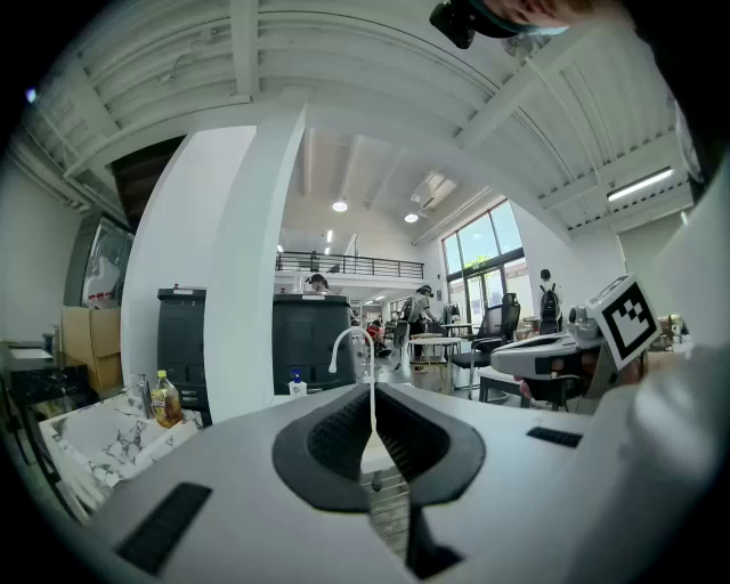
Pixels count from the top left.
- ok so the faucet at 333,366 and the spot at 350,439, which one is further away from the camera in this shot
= faucet at 333,366
